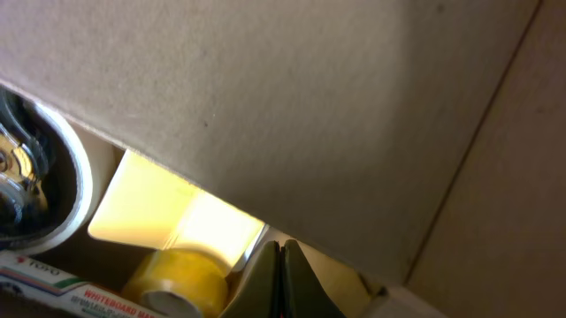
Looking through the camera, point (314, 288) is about 0.06 metres away.
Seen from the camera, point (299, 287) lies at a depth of 0.06 metres.
